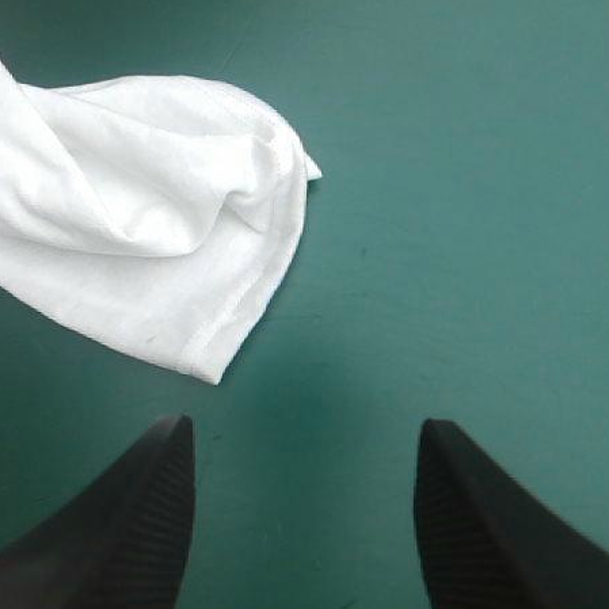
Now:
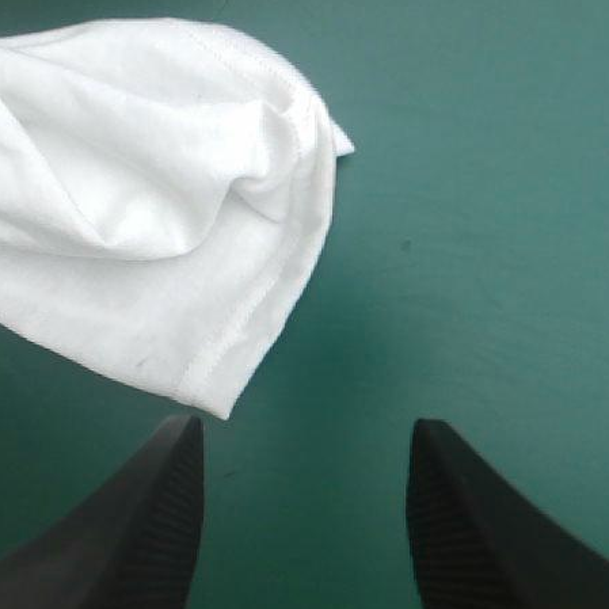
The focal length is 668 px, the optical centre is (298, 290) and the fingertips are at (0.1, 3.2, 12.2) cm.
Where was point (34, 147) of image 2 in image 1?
[76, 166]
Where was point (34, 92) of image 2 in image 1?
[78, 126]
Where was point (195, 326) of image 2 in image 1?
[194, 312]
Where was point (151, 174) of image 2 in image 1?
[165, 189]
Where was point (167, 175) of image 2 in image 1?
[178, 189]
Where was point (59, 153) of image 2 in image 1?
[94, 174]
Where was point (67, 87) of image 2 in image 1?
[104, 122]
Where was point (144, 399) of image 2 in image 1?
[151, 371]
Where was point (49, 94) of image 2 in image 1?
[90, 127]
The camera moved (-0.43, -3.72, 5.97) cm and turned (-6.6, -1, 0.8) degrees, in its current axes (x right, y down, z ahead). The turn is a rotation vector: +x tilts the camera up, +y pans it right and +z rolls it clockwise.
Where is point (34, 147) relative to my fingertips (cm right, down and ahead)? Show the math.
Match in image 1: (76, 166)
Lens distortion: small
Without the rotation = (76, 166) rotated by (6.6, 1, -0.8) degrees = (81, 88)
Parallax in y = 88 - 147 = -59 px
Pixels from centre = 88 - 290 = -202 px
Depth = (focal length * move down - pixels from centre * move ahead) / parallax = (668 * (-3.72) - (-202) * 5.97) / (-59) = (-2484.96 - (-1205.94)) / (-59) = -1279.02 / (-59) = 21.7 cm
Right of the camera = (x - centre x) * depth / focal length = (34 - 298) * 21.7 / 668 = -8.6 cm
Down from the camera = (y - centre y) * depth / focal length = (147 - 290) * 21.7 / 668 = -4.6 cm
Offset = (right, down, depth) - fingertips = (-8.6, -4.6, 21.7) - (0.1, 3.2, 12.2) = (-8.7, -7.8, 9.5) cm
Is that point where the fingertips would close? no
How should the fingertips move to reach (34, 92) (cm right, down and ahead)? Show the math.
Match in image 1: (78, 126)
Lens distortion: small
Without the rotation = (78, 126) rotated by (6.6, 1, -0.8) degrees = (80, 46)
Parallax in x = 80 - 34 = 46 px
Pixels from centre = 80 - 298 = -218 px
Depth = (focal length * move right - pixels from centre * move ahead) / parallax = (668 * (-0.43) - (-218) * 5.97) / 46 = (-287.24 - (-1301.46)) / 46 = 1014.22 / 46 = 22.0 cm
Right of the camera: about -8.6 cm
Down from the camera: about -6.4 cm
Offset = (right, down, depth) - fingertips = (-8.6, -6.4, 22.0) - (0.1, 3.2, 12.2) = (-8.7, -9.6, 9.8) cm
Is that point where the fingertips would close? no
